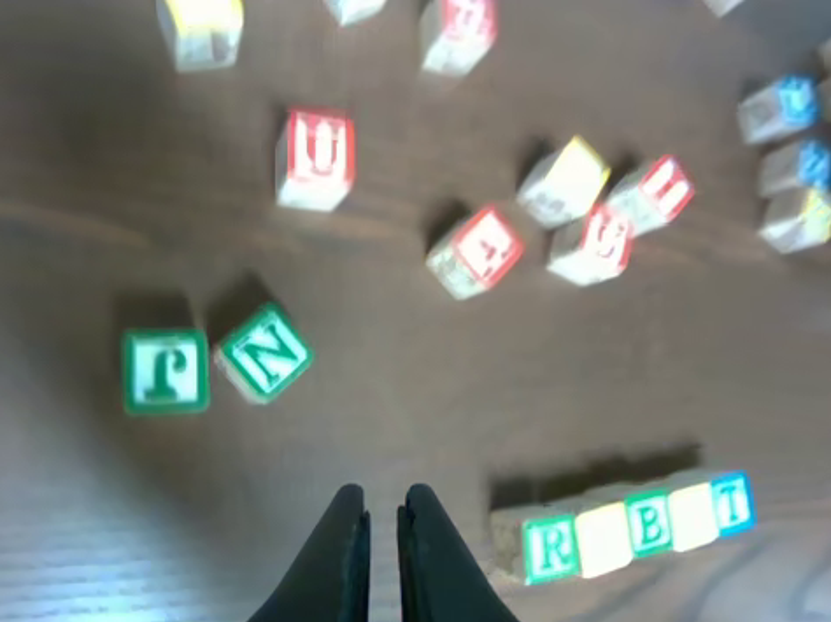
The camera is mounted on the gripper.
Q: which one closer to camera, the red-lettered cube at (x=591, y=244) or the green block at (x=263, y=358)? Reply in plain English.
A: Depth-wise, of the red-lettered cube at (x=591, y=244) and the green block at (x=263, y=358), the nearer is the green block.
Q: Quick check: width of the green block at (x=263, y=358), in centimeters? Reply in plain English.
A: The estimated width of the green block at (x=263, y=358) is 3.1 centimeters.
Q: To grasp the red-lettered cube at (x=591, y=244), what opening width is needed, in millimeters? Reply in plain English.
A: The red-lettered cube at (x=591, y=244) is approximately 40 millimeters in width.
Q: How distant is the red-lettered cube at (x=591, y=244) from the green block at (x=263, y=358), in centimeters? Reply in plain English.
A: distance from the green block at (x=263, y=358) to the red-lettered cube at (x=591, y=244) is roughly 18.5 centimeters
